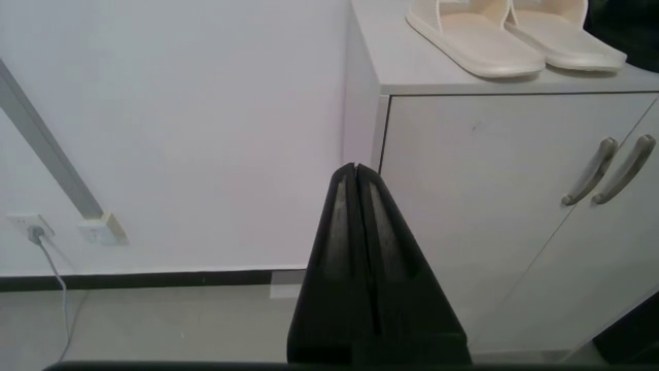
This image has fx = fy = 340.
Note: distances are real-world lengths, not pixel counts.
Judging from the image, how far is the point at (564, 298) from the point at (414, 180)? Tell me briefly. -> It comes to 36.4 centimetres.
How much farther than the point at (414, 180) is the point at (30, 325) from the camera? Tell me briefly. -> Something like 44.9 centimetres.
In terms of distance to the camera, which is greater: the point at (119, 305) or the point at (333, 31)? Tell me briefly. -> That's the point at (119, 305).
Is the point at (419, 206) less than 80 centimetres from the camera? (Y/N) -> Y.
From where the camera stands, is the point at (564, 298) or the point at (289, 233) closer? Tell me briefly. -> That's the point at (564, 298).
